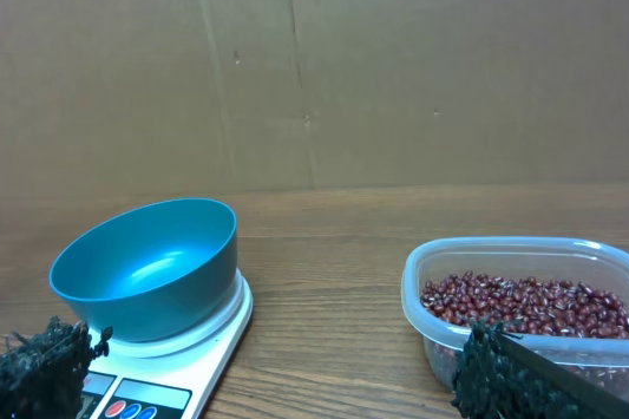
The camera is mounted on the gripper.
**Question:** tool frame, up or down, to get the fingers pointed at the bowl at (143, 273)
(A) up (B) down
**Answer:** B

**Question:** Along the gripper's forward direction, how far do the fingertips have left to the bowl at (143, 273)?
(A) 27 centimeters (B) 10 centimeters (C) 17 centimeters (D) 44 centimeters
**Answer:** A

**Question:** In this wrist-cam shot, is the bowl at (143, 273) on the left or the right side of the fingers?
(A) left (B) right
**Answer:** A

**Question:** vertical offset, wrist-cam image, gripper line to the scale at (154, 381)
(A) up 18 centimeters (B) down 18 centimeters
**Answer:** B

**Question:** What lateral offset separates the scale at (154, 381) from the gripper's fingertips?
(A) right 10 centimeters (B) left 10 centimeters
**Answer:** B

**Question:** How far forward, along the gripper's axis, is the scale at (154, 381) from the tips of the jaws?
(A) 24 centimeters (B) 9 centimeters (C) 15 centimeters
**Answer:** C

